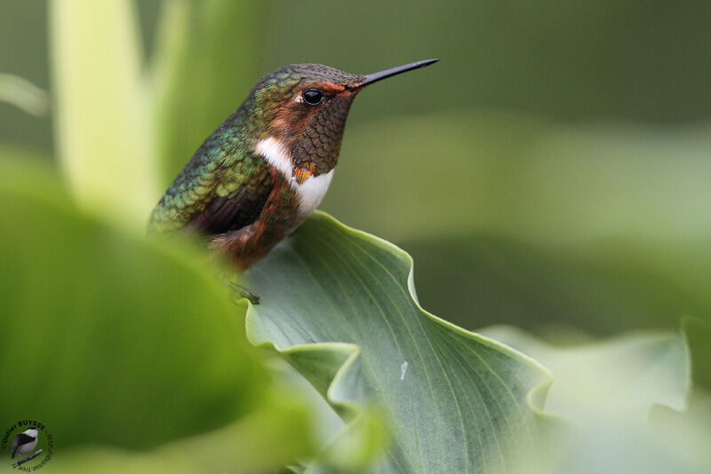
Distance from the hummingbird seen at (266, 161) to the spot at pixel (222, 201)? 8 mm.
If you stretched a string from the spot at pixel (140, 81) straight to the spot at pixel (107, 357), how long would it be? 93 mm.
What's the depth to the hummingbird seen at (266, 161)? 154 mm.
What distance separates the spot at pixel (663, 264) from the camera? 125 mm.
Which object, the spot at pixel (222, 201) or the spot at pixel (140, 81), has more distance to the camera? The spot at pixel (140, 81).
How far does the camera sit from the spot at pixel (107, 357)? 106 mm.
